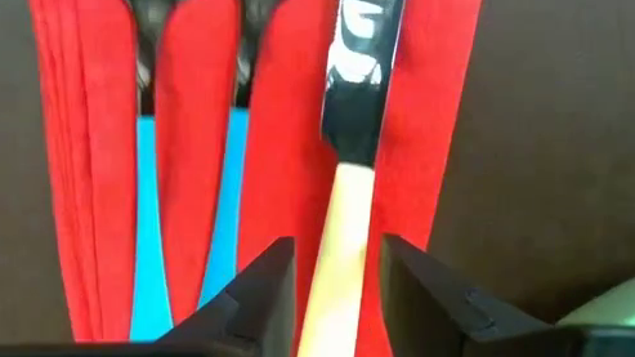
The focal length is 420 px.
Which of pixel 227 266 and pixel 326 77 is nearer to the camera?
pixel 326 77

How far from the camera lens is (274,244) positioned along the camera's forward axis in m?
0.098

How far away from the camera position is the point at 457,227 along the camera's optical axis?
0.128 metres

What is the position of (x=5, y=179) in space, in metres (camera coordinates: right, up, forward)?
(-0.107, 0.000, 0.137)

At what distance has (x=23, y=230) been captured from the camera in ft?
0.469

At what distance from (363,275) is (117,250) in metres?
0.081

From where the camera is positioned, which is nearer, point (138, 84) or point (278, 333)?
point (278, 333)

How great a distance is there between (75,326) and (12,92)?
85 millimetres

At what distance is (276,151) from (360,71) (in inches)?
1.24

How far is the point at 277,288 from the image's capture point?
0.244 ft

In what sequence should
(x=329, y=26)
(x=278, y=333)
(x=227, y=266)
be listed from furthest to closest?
1. (x=227, y=266)
2. (x=329, y=26)
3. (x=278, y=333)

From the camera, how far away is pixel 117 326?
145mm

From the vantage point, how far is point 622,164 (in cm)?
11.8

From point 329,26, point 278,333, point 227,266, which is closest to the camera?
point 278,333

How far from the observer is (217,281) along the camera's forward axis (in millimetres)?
133

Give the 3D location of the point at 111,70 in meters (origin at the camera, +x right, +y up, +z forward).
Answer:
(-0.059, 0.031, 0.116)

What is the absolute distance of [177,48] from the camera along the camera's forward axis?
112mm

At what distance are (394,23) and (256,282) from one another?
7.1cm

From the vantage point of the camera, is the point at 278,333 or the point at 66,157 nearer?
the point at 278,333

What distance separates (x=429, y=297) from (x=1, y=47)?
140 millimetres

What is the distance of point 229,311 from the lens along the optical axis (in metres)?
0.066

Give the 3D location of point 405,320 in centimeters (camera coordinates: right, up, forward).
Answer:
(1.7, -2.8, 8.3)

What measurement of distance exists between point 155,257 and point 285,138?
0.198 feet
